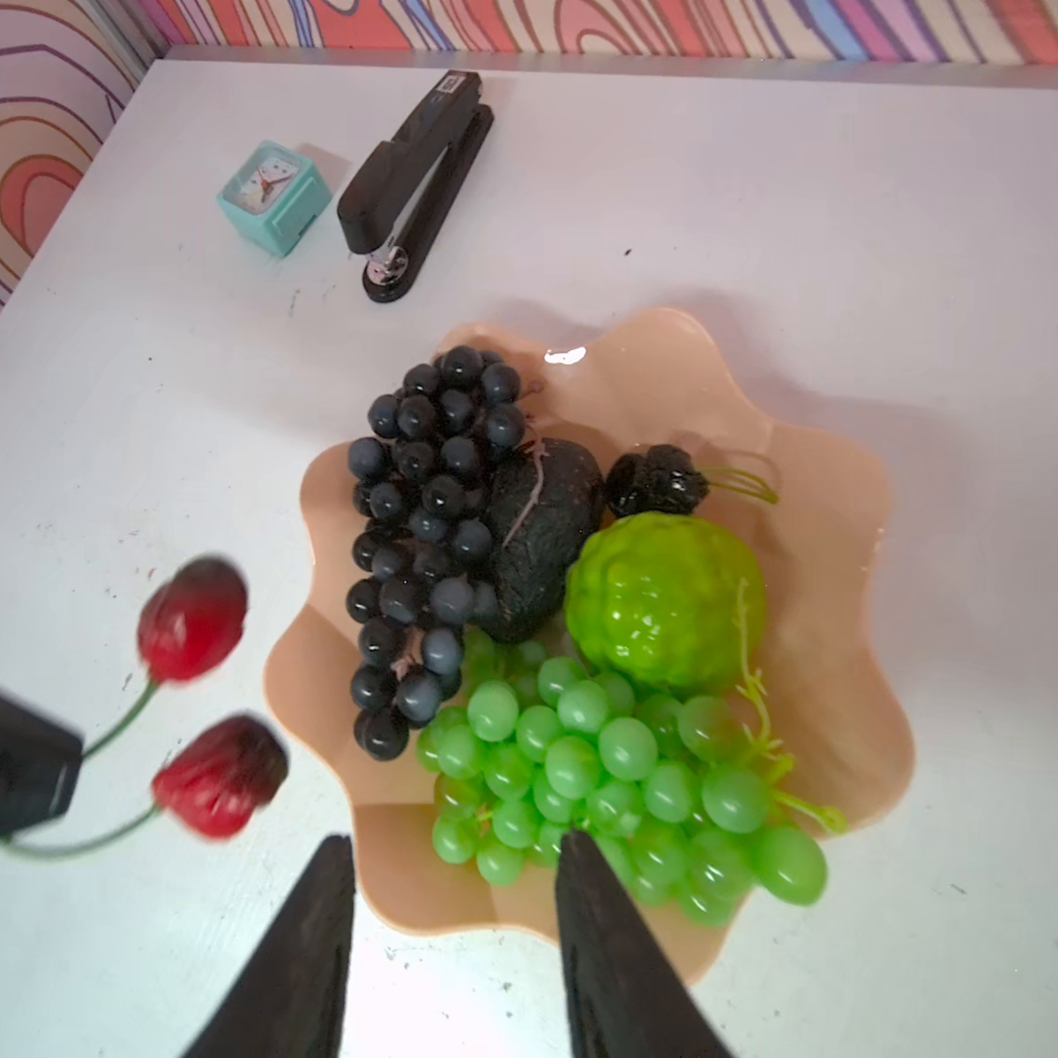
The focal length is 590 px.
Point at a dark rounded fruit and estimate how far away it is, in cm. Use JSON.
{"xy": [378, 729], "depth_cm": 23.4}
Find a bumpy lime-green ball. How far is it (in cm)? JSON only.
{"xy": [660, 570], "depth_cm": 21.0}
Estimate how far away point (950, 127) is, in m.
0.314
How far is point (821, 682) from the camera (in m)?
0.216
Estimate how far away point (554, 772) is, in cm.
19.4
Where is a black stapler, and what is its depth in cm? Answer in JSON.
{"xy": [396, 200], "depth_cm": 36.0}
